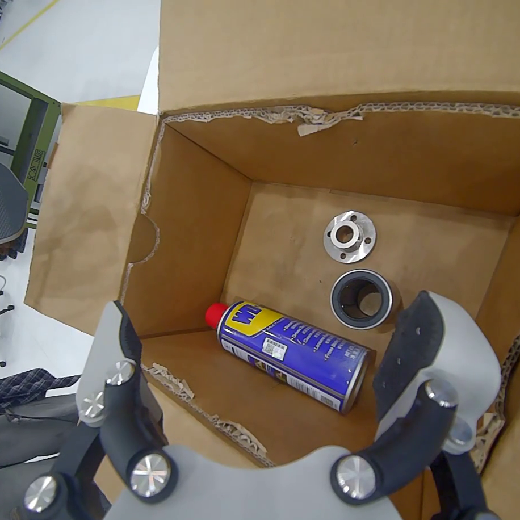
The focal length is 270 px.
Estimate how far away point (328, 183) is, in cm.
28.8
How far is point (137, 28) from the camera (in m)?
1.657
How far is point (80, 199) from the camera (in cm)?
27.1
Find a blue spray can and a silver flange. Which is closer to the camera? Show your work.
Blue spray can: at (289, 353), depth ≈ 26.2 cm
Silver flange: at (349, 235), depth ≈ 29.7 cm
Compare the depths: 26.2 < 29.7
Answer: blue spray can
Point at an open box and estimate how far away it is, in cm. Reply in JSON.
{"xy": [196, 238], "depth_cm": 31.8}
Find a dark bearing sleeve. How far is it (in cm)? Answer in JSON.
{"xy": [362, 298], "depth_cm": 27.0}
